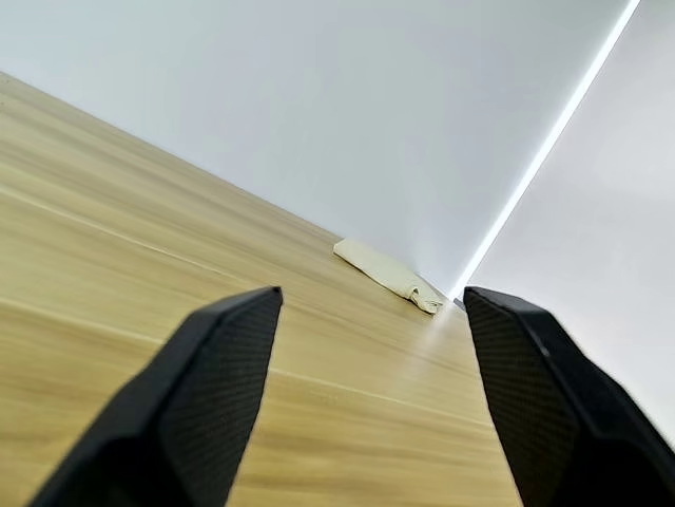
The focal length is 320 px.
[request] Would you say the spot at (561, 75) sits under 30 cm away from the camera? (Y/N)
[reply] N
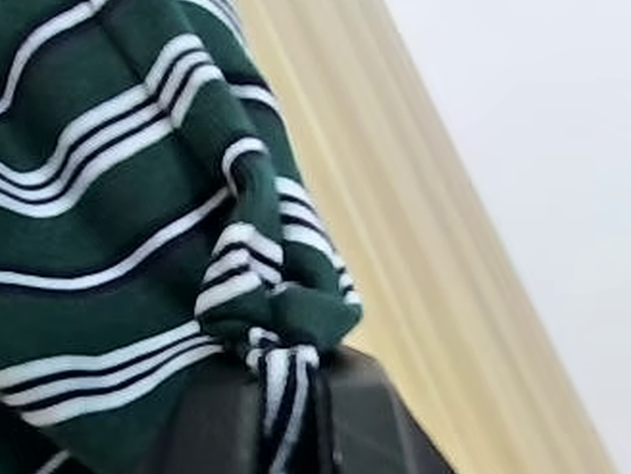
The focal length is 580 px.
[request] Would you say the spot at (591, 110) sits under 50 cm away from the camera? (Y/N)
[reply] N
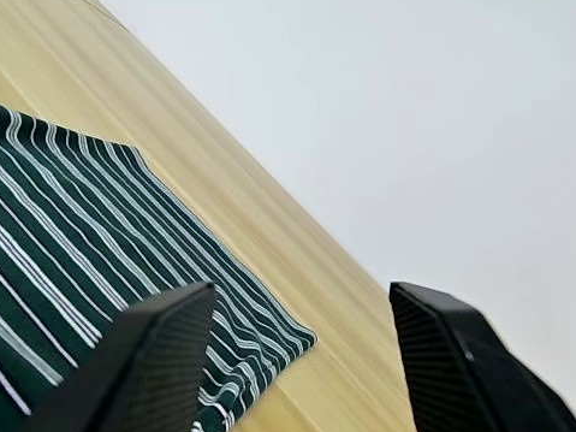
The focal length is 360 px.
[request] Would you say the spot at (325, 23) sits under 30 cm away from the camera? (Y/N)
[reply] N
